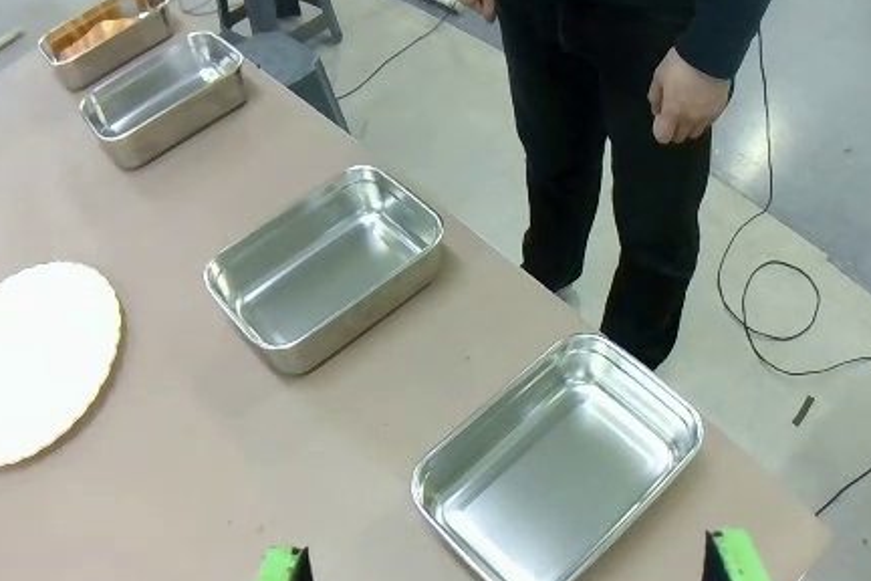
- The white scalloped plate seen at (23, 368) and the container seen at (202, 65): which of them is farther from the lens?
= container
